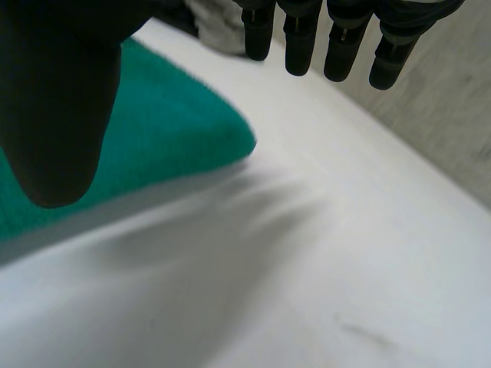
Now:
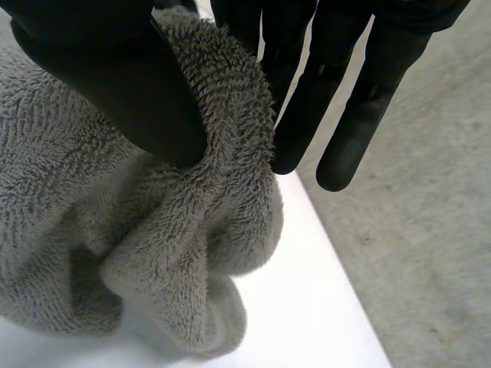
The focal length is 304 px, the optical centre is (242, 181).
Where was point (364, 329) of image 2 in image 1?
out of view
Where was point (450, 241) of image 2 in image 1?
out of view
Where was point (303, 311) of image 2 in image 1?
[474, 250]
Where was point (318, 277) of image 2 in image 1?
[458, 210]
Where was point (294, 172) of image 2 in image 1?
[367, 114]
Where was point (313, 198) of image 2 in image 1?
[399, 133]
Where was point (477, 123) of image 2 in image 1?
out of view
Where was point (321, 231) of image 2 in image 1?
[426, 164]
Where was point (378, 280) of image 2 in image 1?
out of view
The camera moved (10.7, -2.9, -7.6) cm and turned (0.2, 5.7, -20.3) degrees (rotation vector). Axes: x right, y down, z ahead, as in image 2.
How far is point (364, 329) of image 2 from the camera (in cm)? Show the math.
In image 1: out of view, so can't triangulate
Depth ≈ 60.0 cm
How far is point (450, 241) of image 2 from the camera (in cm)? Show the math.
In image 1: out of view, so can't triangulate
Depth ≈ 55.8 cm
